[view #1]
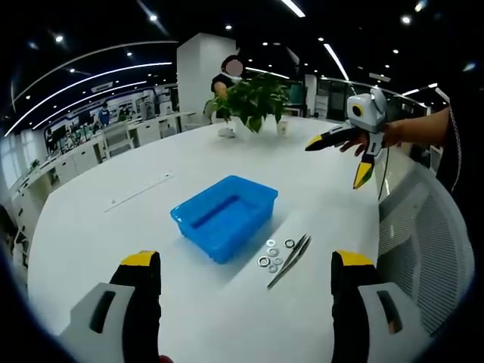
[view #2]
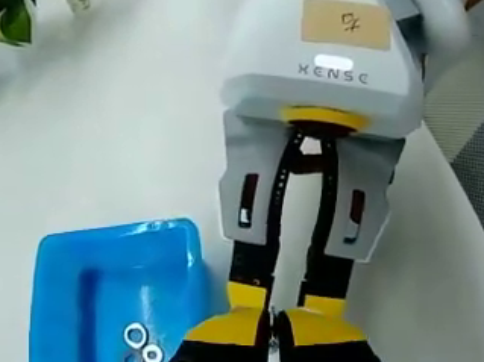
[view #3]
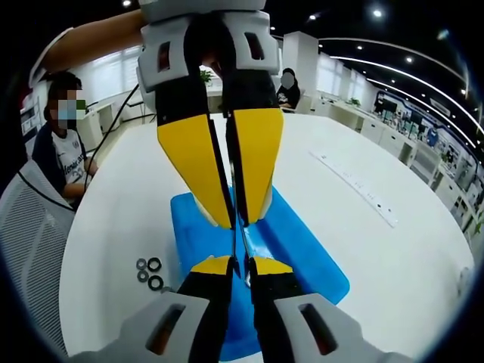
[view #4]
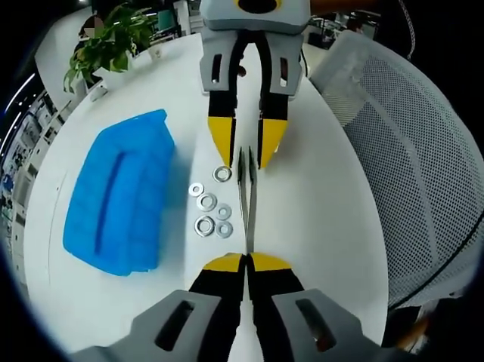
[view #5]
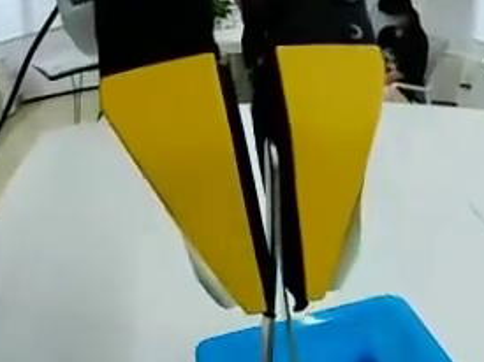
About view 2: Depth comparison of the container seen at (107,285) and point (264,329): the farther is the container seen at (107,285).
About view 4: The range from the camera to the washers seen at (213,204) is 15 cm.
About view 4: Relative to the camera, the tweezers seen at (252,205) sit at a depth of 15 cm.
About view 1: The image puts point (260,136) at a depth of 85 cm.
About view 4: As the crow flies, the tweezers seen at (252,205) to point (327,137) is 14 cm.
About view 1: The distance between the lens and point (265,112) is 65 cm.
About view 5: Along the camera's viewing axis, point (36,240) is 34 cm out.
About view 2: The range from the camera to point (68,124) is 35 cm.
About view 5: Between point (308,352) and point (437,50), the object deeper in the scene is point (437,50).
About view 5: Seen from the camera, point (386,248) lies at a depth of 32 cm.
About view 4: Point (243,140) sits 19 cm from the camera.
